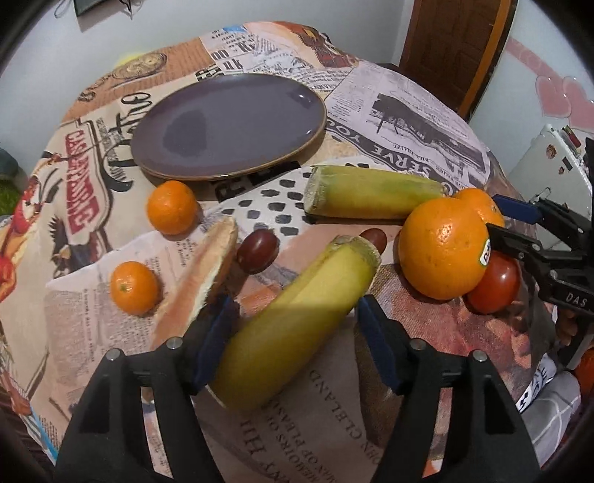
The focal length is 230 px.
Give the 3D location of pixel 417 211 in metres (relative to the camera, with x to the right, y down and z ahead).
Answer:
(0.074, -0.017, 0.127)

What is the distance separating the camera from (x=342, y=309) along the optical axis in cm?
10.6

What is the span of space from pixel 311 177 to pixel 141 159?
0.464ft

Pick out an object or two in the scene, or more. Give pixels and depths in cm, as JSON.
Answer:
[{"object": "greenish banana", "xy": [371, 191], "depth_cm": 13.9}, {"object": "empty purple plate", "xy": [230, 122], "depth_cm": 19.5}, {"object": "dark red grape", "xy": [257, 249], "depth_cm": 13.0}, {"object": "yellow banana", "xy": [293, 319], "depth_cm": 9.7}]

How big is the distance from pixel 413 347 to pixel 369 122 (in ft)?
0.759

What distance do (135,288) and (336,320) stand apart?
0.376 feet

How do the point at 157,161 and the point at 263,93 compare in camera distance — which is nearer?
the point at 157,161

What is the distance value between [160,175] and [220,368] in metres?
0.133

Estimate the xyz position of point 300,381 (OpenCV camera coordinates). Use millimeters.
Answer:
(1, 75, 104)

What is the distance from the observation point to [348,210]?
0.471ft

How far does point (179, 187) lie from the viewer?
13.5 centimetres

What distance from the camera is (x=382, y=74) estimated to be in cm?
28.5

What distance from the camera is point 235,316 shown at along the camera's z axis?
0.110 m

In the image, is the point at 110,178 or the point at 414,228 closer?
the point at 414,228

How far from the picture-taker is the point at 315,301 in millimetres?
102

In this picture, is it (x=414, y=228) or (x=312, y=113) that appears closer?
(x=414, y=228)

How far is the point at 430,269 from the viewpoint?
0.372ft

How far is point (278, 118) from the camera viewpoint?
0.649 feet
